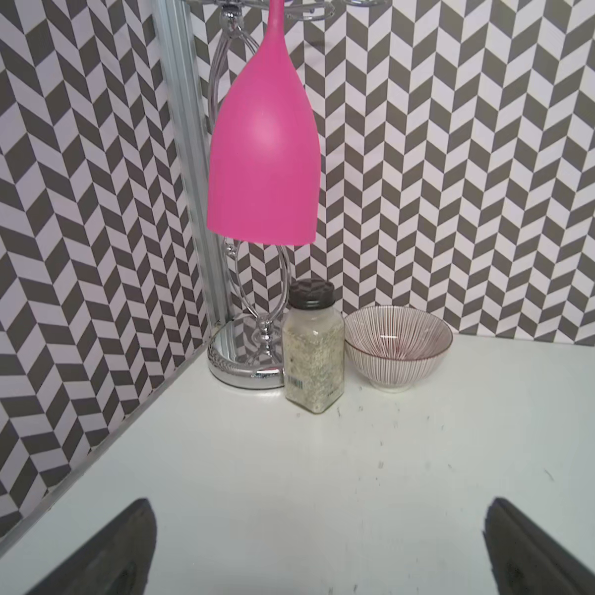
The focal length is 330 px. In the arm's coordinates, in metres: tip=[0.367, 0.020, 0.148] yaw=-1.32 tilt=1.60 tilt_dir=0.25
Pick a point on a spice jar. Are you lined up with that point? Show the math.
Spice jar: at (315, 323)
Where the gripper would land if it went straight down: below the image
Gap right in the image ≈ 0.003 m
Gap up in the image ≈ 0.204 m
Image right, in the arm's axes = (cos(yaw), sin(yaw)) = (cos(-1.32), sin(-1.32)) = (0.248, -0.969)
Image up, in the arm's axes = (-sin(yaw), cos(yaw)) = (0.969, 0.248)
Move = gap right × image right + gap up × image up = 0.003 × (0.248, -0.969) + 0.204 × (0.969, 0.248) = (0.198, 0.048) m
Target = tip + move = (0.367, 0.020) + (0.198, 0.048) = (0.565, 0.068) m
Length of the move = √(0.198² + 0.048²) = 0.204 m
Lined up (within 0.02 m)? 0.204 ≥ 0.02, so no
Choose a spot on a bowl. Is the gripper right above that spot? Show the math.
Bowl: at (397, 337)
Where the gripper would land if it went straight down: below the image
Gap right in the image ≈ 0.099 m
Gap up in the image ≈ 0.284 m
Image right, in the arm's axes = (cos(yaw), sin(yaw)) = (cos(-1.32), sin(-1.32)) = (0.248, -0.969)
Image up, in the arm's axes = (-sin(yaw), cos(yaw)) = (0.969, 0.248)
Move = gap right × image right + gap up × image up = 0.099 × (0.248, -0.969) + 0.284 × (0.969, 0.248) = (0.300, -0.025) m
Target = tip + move = (0.367, 0.020) + (0.300, -0.025) = (0.667, -0.005) m
Length of the move = √(0.300² + (-0.025)²) = 0.301 m
Lined up (within 0.02 m)? 0.301 ≥ 0.02, so no
